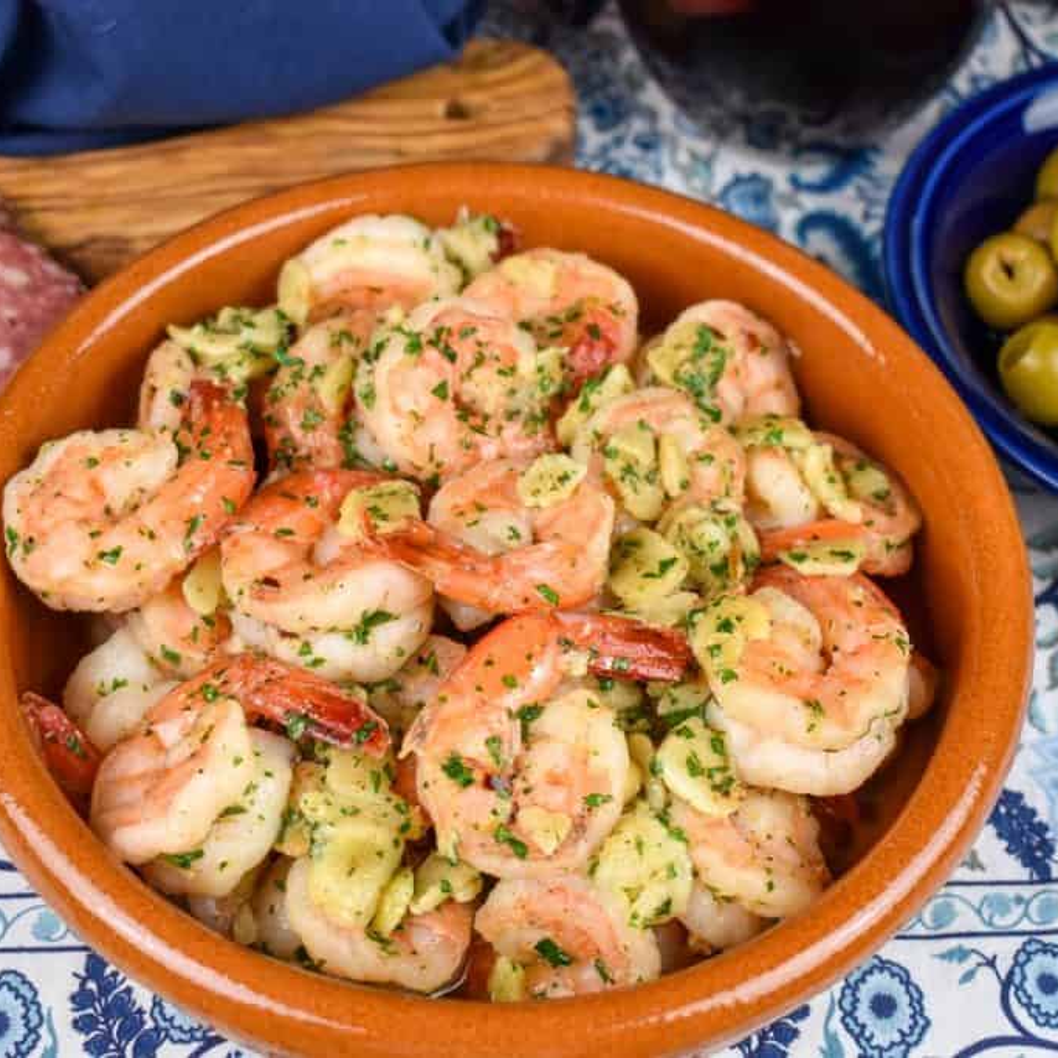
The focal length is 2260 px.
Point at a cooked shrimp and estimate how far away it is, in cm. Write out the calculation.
Location: (212, 752)
Endpoints: (90, 821), (333, 685)
Size in the image = √((333 − 90)² + (821 − 685)²) = 278 px
Physical size ≈ 4.5 cm
Distance = focal length × physical size / size in the image = 2260 × 4.5 / 278 = 36.6 cm
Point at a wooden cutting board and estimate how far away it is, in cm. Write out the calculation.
Location: (285, 154)
Endpoints: (19, 211), (570, 87)
Size in the image = √((570 − 19)² + (211 − 87)²) = 565 px
Physical size ≈ 12.2 cm
Distance = focal length × physical size / size in the image = 2260 × 12.2 / 565 = 48.8 cm
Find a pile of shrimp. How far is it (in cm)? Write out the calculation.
Location: (471, 617)
Endpoints: (8, 559), (934, 674)
Size in the image = √((934 − 8)² + (674 − 559)²) = 933 px
Physical size ≈ 15.6 cm
Distance = focal length × physical size / size in the image = 2260 × 15.6 / 933 = 37.8 cm
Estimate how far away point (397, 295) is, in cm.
42.3
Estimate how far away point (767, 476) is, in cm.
40.1
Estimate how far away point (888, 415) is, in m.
0.416
